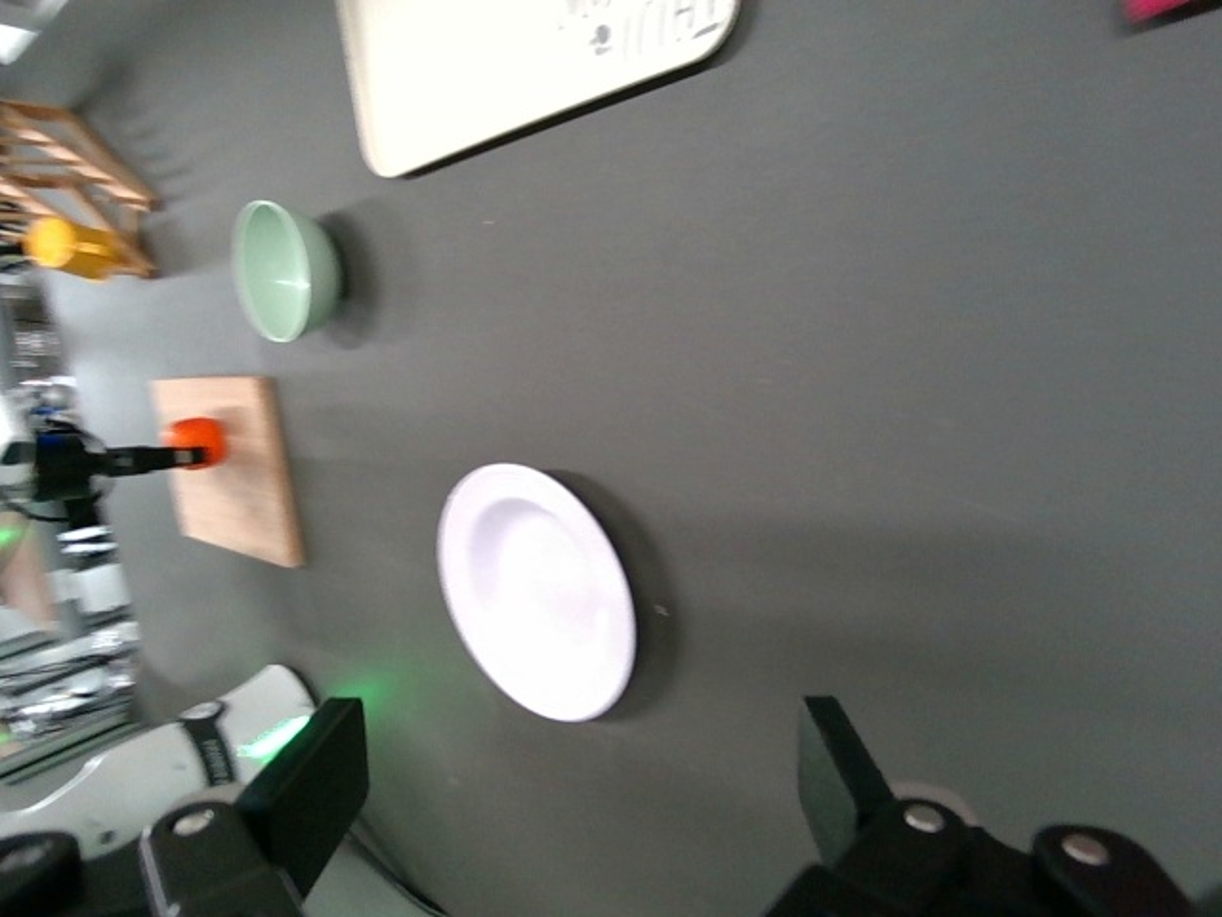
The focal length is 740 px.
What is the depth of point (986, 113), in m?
0.36
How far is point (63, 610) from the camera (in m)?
1.83
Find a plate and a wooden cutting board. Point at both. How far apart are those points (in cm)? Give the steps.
Plate: pixel (531, 574), depth ≈ 63.7 cm
Wooden cutting board: pixel (235, 505), depth ≈ 99.0 cm
Offset in the image plane ≈ 44.2 cm
Depth offset = 99.0 − 63.7 = 35.3 cm
Straight-line distance = √(offset in the image plane² + depth offset²) = √(44.2² + 35.3²) = 56.6 cm
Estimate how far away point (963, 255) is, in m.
0.38
